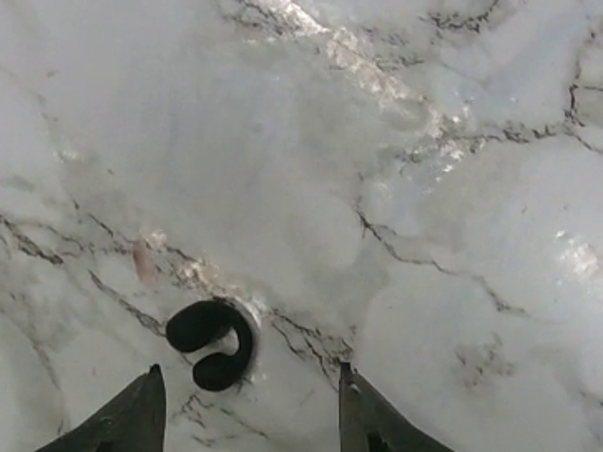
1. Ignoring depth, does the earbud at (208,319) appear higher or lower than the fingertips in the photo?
higher
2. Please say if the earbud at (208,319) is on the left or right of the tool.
left
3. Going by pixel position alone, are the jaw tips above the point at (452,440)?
yes
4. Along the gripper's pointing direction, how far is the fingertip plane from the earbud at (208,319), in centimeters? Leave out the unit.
4.0
